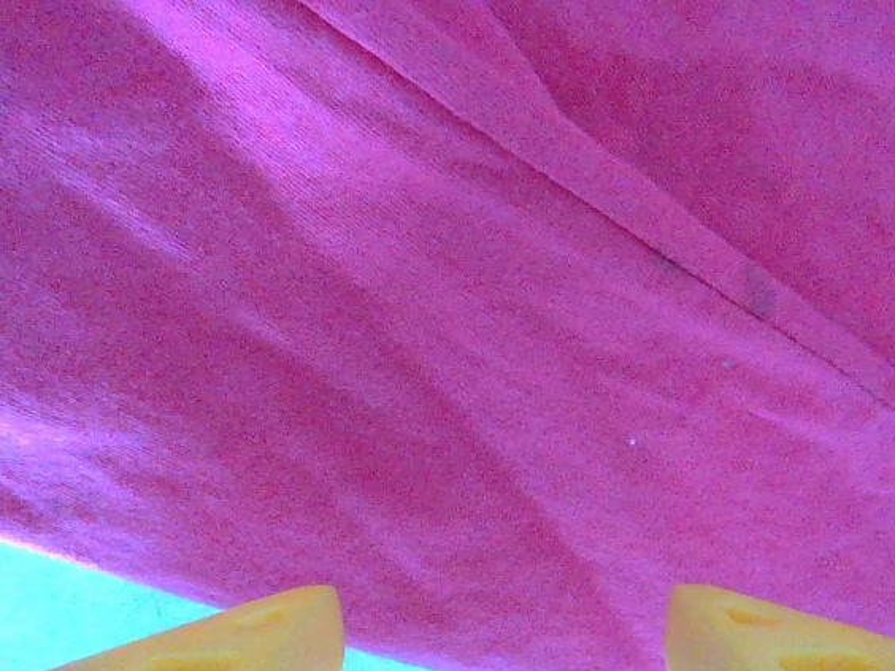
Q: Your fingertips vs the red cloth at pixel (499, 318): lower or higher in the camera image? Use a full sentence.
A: The fingertips are lower in the camera image.
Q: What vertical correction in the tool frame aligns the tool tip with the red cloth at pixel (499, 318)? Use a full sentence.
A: From the hand camera's perspective, the red cloth is offset from the gripper centerline by 2.9 cm up.
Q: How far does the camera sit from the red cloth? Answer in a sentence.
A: The camera's distance to the red cloth comes out to 12.6 cm.
